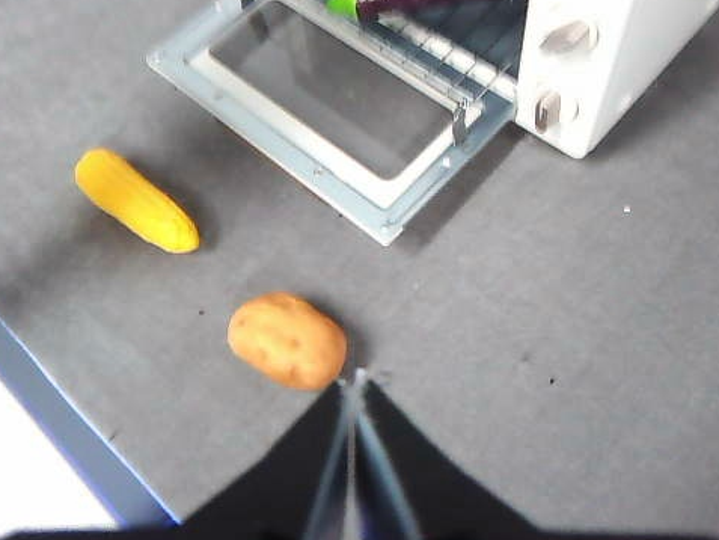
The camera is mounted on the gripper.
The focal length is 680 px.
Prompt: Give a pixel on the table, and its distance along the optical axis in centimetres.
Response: x=645, y=284, 52.4cm

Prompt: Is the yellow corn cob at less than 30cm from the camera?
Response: no

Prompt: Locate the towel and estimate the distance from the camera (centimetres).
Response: no towel in view

